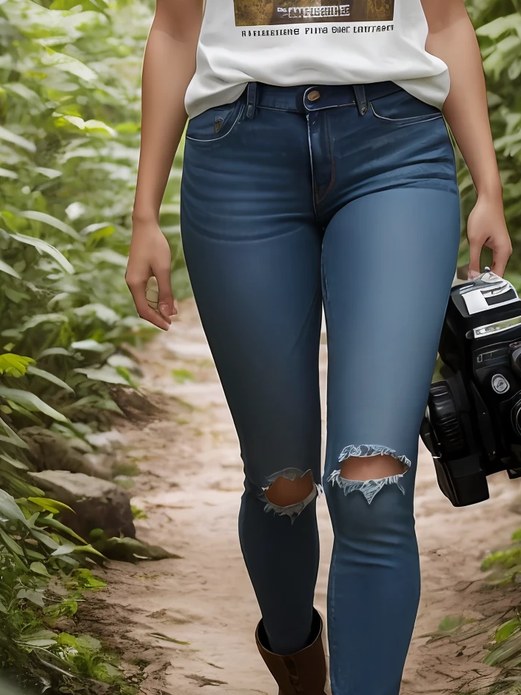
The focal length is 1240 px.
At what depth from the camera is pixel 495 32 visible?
377 centimetres

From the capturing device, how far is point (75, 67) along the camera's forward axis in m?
4.27

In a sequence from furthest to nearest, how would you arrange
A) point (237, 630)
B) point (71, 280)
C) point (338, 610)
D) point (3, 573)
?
point (71, 280)
point (237, 630)
point (3, 573)
point (338, 610)

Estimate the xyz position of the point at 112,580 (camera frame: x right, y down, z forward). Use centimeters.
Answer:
(-41, 64, 352)

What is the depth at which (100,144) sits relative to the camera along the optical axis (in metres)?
6.11

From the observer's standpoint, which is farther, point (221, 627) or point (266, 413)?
point (221, 627)

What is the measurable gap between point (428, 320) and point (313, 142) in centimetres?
34

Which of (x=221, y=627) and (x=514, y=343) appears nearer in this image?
(x=514, y=343)

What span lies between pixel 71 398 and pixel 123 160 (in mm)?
1765

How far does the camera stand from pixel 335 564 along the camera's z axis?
2005 millimetres

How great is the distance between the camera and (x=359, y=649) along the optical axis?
77.5 inches

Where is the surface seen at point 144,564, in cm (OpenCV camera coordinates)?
(-34, 63, 375)

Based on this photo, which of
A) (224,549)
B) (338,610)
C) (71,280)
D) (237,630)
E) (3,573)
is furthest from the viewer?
(71,280)

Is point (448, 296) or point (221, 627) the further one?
point (221, 627)

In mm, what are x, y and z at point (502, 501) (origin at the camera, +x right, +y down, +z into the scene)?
(759, 478, 4109)

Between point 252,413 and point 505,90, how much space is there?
8.38 feet

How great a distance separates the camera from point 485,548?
12.4 feet

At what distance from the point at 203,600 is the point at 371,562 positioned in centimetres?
167

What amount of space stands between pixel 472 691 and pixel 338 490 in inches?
42.8

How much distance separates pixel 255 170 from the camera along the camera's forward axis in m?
2.05

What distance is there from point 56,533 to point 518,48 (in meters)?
2.01

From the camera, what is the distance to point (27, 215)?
3.68 m

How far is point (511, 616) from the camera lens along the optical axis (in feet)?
10.3
